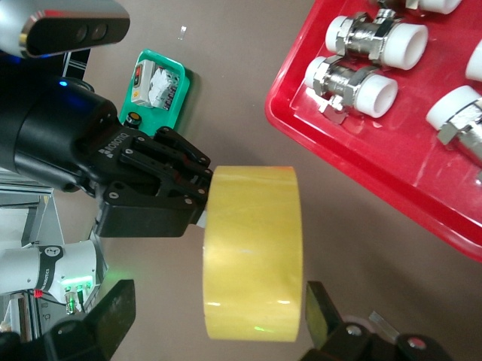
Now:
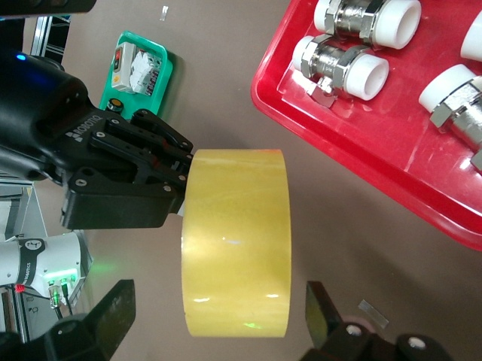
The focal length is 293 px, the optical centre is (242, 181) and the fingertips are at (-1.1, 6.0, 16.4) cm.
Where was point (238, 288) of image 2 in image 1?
[253, 294]
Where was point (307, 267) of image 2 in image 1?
[317, 275]
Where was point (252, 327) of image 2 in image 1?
[266, 331]
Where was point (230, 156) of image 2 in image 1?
[246, 172]
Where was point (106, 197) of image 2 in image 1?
[135, 208]
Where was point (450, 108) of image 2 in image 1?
[456, 127]
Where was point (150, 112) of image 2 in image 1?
[170, 129]
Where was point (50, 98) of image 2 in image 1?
[86, 119]
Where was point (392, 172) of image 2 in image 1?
[401, 187]
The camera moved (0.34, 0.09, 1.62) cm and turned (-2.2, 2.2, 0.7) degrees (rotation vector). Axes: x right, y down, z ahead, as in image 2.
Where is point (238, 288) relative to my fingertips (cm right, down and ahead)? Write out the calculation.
Same point in image 1: (253, 294)
Lens distortion: small
Corrected for the turn = (253, 294) rotated by (2.2, -2.2, -0.7) degrees = (243, 281)
Parallax in y = 281 - 288 = -7 px, too small to triangulate
Depth by eye ≈ 14.2 cm
Right of the camera = (x - centre x) × depth / focal length = (238 - 242) × 14.2 / 293 = -0.2 cm
Down from the camera = (y - centre y) × depth / focal length = (288 - 181) × 14.2 / 293 = 5.2 cm
Offset = (right, down, depth) - fingertips = (-0.2, 5.2, 14.2) - (-1.1, 6.0, 16.4) = (0.9, -0.8, -2.2) cm
Would closing now pinch that exact spot? yes
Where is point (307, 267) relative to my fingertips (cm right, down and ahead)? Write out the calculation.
Same point in image 1: (317, 275)
Lens distortion: small
Corrected for the turn = (317, 275) rotated by (2.2, -2.2, -0.7) degrees = (305, 261)
Parallax in y = 261 - 267 = -6 px, too small to triangulate
Depth by eye ≈ 35.5 cm
Right of the camera = (x - centre x) × depth / focal length = (307 - 242) × 35.5 / 293 = 7.9 cm
Down from the camera = (y - centre y) × depth / focal length = (267 - 181) × 35.5 / 293 = 10.4 cm
Offset = (right, down, depth) - fingertips = (7.9, 10.4, 35.5) - (-1.1, 6.0, 16.4) = (9.0, 4.4, 19.1) cm
Would closing now pinch that exact spot? no
